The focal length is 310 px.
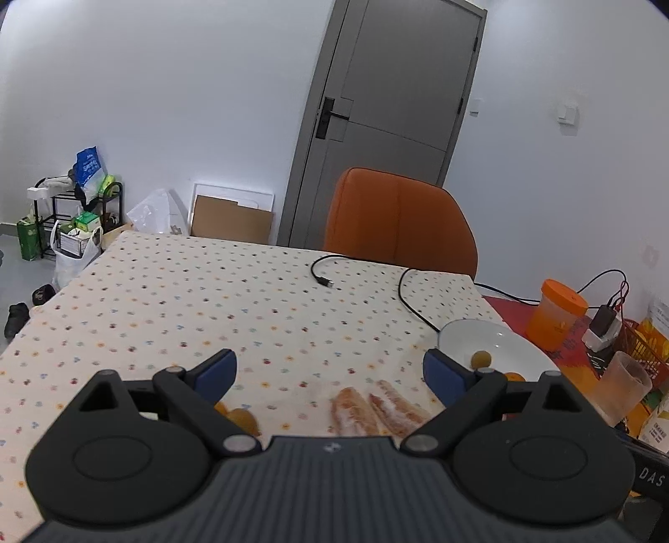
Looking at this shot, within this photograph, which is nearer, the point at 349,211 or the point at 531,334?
the point at 531,334

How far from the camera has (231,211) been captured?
162.6 cm

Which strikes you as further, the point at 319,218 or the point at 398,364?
the point at 319,218

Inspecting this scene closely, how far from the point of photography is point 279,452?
0.056 m

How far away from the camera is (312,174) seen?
1.671 metres

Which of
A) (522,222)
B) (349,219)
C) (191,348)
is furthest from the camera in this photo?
(522,222)

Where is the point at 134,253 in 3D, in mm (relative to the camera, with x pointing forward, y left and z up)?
(422, 313, 39)

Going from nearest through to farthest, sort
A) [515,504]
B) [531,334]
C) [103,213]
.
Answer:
[515,504], [531,334], [103,213]

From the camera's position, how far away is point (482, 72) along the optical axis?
136.3 cm

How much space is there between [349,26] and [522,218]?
133.5 centimetres

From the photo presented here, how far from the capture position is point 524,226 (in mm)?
1101

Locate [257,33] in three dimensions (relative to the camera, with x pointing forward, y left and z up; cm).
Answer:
(124.5, 39.9, 131.4)

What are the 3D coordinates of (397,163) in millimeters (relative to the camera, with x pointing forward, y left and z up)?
(1701, -381, 670)

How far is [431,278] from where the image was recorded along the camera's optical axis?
0.601 metres

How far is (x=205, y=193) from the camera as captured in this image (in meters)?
1.606

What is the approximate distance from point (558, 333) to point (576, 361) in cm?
9.8

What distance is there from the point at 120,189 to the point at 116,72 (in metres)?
0.741

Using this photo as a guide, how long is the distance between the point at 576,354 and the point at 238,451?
67.9 cm

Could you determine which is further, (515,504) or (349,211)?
(349,211)

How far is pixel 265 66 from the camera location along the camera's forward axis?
1.352m

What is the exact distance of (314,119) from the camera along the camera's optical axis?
152.2 cm

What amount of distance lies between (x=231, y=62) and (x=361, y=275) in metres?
1.506

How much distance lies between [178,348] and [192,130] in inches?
62.59
